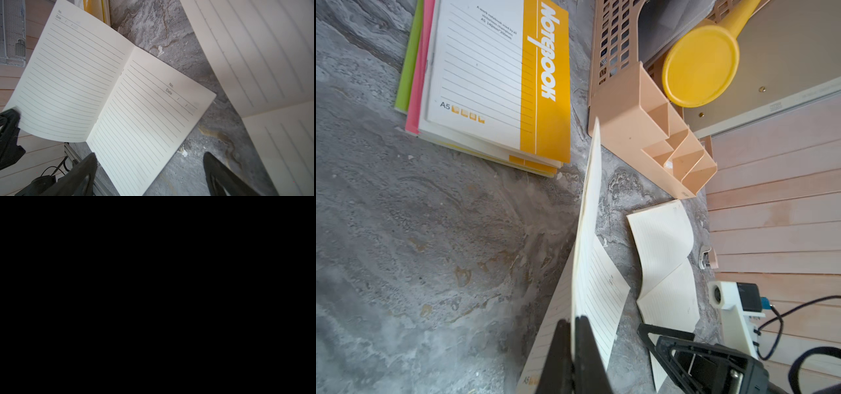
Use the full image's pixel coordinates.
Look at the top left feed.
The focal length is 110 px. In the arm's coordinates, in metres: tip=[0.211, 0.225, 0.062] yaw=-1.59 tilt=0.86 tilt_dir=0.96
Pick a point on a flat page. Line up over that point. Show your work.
Flat page: at (144, 110)
Going straight down, the gripper lands at: (181, 141)
Error right in the picture ≈ -0.060 m
Error up in the picture ≈ 0.030 m
Picture right, in the arm's axes = (cos(yaw), sin(yaw)) = (cos(-1.59), sin(-1.59)) = (-0.019, -1.000)
Picture up, in the arm's axes = (-sin(yaw), cos(yaw)) = (1.000, -0.019)
Move = error right × picture right + error up × picture up = -0.060 × (-0.019, -1.000) + 0.030 × (1.000, -0.019) = (0.031, 0.059) m
Target = tip + move = (0.211, 0.225) + (0.031, 0.059) = (0.242, 0.284) m
Length of the move = √(0.031² + 0.059²) = 0.067 m
Lined up to begin with (within 0.02 m)? 0.067 ≥ 0.02, so no
